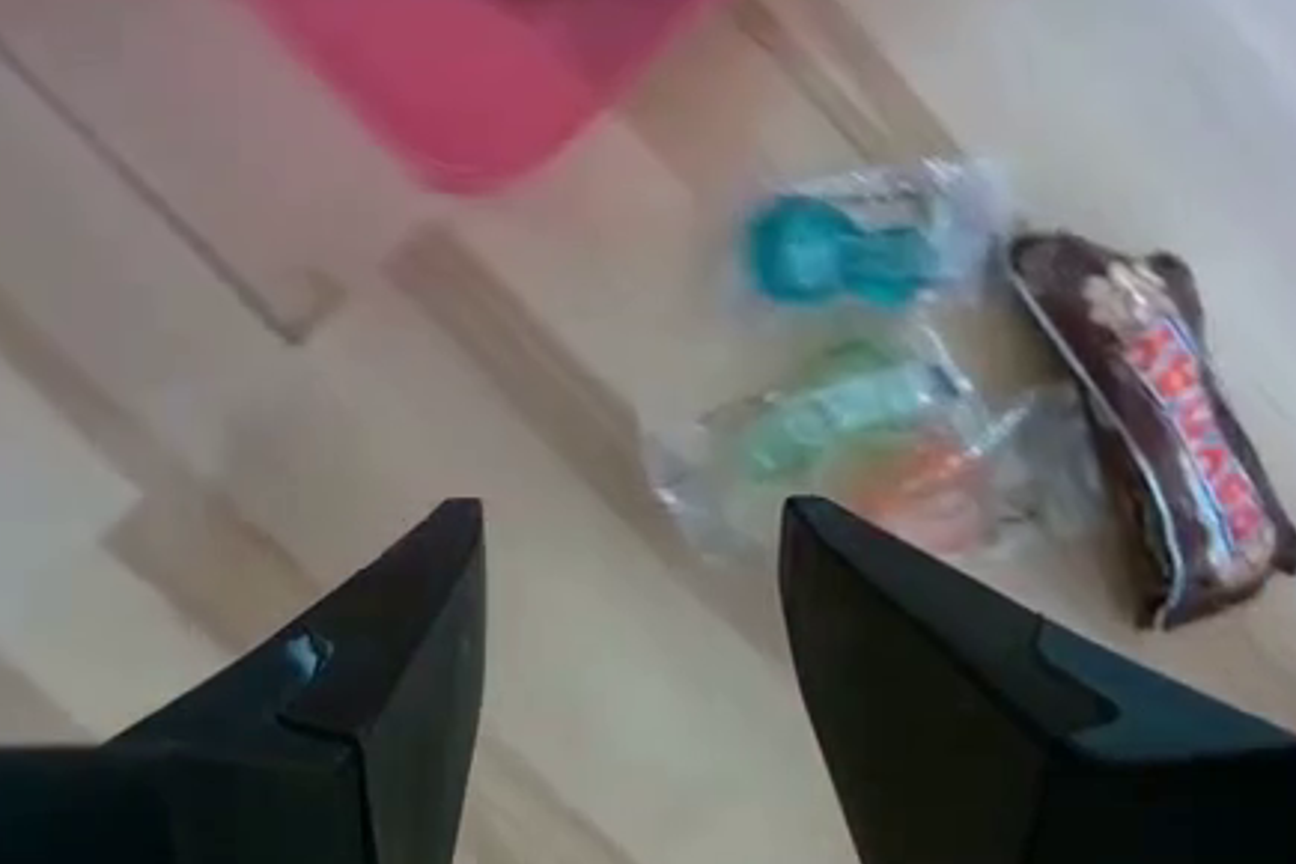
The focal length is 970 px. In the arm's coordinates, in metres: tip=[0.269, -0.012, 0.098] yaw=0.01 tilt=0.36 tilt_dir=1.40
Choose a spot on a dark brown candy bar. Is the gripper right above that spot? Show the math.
Dark brown candy bar: pixel (1112, 302)
Where the gripper would land: (580, 465)
Gap right in the picture ≈ 0.118 m
Gap up in the picture ≈ 0.037 m
Picture right, in the arm's axes = (cos(yaw), sin(yaw)) = (cos(0.01), sin(0.01)) = (1.000, 0.010)
Picture up, in the arm's axes = (-sin(yaw), cos(yaw)) = (-0.010, 1.000)
Move = gap right × picture right + gap up × picture up = 0.118 × (1.000, 0.010) + 0.037 × (-0.010, 1.000) = (0.118, 0.038) m
New position = tip + move = (0.269, -0.012) + (0.118, 0.038) = (0.387, 0.026) m
Distance to move = √(0.118² + 0.038²) = 0.124 m
Lined up (within 0.02 m)? 0.124 ≥ 0.02, so no
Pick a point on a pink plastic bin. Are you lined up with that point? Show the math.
Pink plastic bin: pixel (475, 61)
Where the gripper would land: (580, 465)
Gap right in the picture ≈ -0.024 m
Gap up in the picture ≈ 0.091 m
Picture right, in the arm's axes = (cos(yaw), sin(yaw)) = (cos(0.01), sin(0.01)) = (1.000, 0.010)
Picture up, in the arm's axes = (-sin(yaw), cos(yaw)) = (-0.010, 1.000)
Move = gap right × picture right + gap up × picture up = -0.024 × (1.000, 0.010) + 0.091 × (-0.010, 1.000) = (-0.025, 0.091) m
New position = tip + move = (0.269, -0.012) + (-0.025, 0.091) = (0.244, 0.079) m
Distance to move = √((-0.025)² + 0.091²) = 0.094 m
Lined up (within 0.02 m)? 0.094 ≥ 0.02, so no
